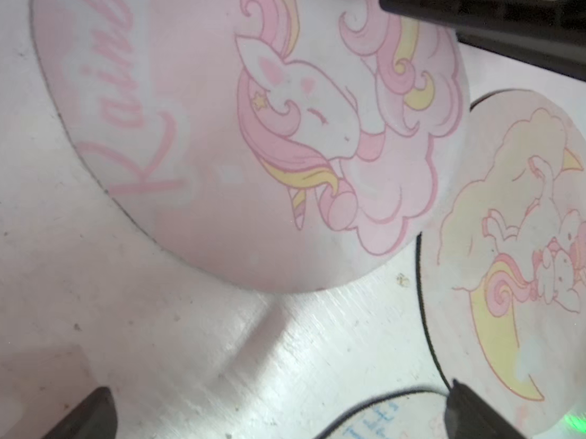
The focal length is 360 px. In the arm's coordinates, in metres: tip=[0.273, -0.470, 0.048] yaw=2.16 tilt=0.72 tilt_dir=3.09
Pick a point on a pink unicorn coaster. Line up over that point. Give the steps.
Pink unicorn coaster: pixel (262, 109)
Spot straight below the gripper: (233, 370)
Error right in the picture ~ 0.009 m
Error up in the picture ~ 0.088 m
Picture right, in the arm's axes = (cos(yaw), sin(yaw)) = (cos(2.16), sin(2.16)) = (-0.556, 0.831)
Picture up, in the arm's axes = (-sin(yaw), cos(yaw)) = (-0.831, -0.556)
Move = error right * picture right + error up * picture up = 0.009 * (-0.556, 0.831) + 0.088 * (-0.831, -0.556) = (-0.078, -0.041) m
New position = tip + move = (0.273, -0.470) + (-0.078, -0.041) = (0.195, -0.511) m
Distance to move = sqrt((-0.078)**2 + (-0.041)**2) = 0.088 m
Lined up before moving (within 0.02 m)? 0.088 >= 0.02, so no
